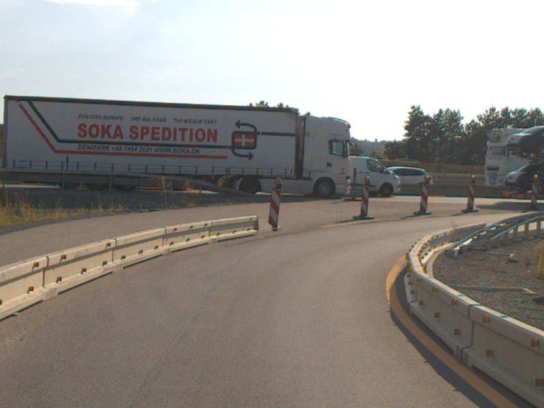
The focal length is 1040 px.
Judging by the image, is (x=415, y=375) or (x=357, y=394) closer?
(x=357, y=394)

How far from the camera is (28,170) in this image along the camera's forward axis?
1712 inches

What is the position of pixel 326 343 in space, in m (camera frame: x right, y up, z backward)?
(0.53, -1.31, -10.39)

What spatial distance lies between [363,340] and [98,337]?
2.72 m

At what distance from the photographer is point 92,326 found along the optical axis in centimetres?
1082

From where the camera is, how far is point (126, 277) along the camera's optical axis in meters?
15.8

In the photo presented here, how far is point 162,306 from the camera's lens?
1269 cm

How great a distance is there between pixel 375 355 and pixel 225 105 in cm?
3974

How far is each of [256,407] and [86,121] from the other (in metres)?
41.1

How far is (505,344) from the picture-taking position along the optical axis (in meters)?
8.75

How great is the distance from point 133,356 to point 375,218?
29.8m

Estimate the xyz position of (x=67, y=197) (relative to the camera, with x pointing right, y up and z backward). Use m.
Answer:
(-8.13, 0.22, -41.07)

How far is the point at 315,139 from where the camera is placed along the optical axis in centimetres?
5024

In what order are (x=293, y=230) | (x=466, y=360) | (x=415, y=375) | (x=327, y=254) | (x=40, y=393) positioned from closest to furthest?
1. (x=40, y=393)
2. (x=415, y=375)
3. (x=466, y=360)
4. (x=327, y=254)
5. (x=293, y=230)

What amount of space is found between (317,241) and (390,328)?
1572 cm

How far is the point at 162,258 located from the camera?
19.7 meters

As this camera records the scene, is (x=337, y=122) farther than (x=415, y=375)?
Yes

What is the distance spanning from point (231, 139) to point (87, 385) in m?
41.5

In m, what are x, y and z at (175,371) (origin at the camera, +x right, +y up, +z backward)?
(-0.77, -1.28, -8.37)

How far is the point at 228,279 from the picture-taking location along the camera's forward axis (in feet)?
54.3

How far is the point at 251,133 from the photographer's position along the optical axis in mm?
49189

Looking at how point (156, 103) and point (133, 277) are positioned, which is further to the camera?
point (156, 103)

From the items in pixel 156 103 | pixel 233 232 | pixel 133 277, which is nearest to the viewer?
pixel 133 277
